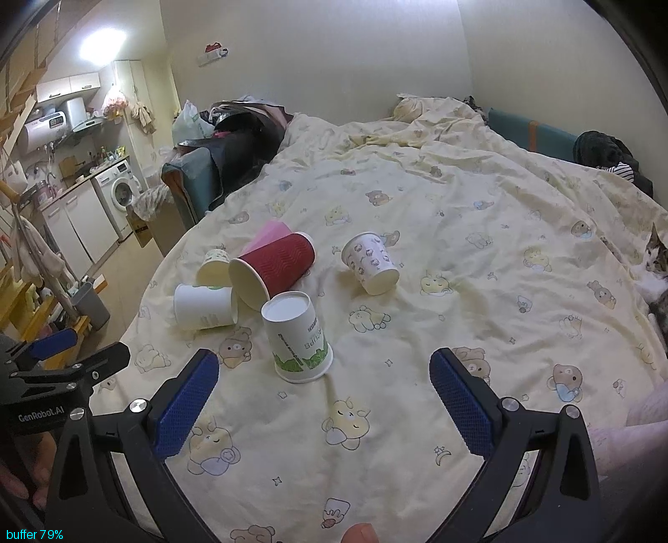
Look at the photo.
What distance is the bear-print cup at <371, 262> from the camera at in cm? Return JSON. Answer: {"estimate_cm": 34.0}
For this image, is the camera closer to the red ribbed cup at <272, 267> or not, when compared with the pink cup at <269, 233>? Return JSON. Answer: {"estimate": true}
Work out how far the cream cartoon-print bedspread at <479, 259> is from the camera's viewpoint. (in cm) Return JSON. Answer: {"estimate_cm": 36.1}
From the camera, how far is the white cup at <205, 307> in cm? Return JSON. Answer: {"estimate_cm": 31.2}
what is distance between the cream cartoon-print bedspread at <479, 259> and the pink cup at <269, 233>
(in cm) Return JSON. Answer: {"estimate_cm": 35.3}
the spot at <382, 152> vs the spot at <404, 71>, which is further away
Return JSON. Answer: {"estimate": "spot at <404, 71>"}
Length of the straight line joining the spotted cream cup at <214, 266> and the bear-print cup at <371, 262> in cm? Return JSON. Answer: {"estimate_cm": 22.9}
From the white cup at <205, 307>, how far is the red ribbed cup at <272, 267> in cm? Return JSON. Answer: {"estimate_cm": 10.5}
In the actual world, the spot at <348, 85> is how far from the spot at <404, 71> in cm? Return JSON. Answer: {"estimate_cm": 39.6}
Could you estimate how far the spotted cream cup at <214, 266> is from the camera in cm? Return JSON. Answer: {"estimate_cm": 36.3}
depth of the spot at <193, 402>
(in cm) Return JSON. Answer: {"estimate_cm": 8.1}
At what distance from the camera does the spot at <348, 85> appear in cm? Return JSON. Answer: {"estimate_cm": 131.8}
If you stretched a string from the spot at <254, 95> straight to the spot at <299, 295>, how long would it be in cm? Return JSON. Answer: {"estimate_cm": 167.6}
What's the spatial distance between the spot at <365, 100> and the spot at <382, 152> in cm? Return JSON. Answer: {"estimate_cm": 81.2}
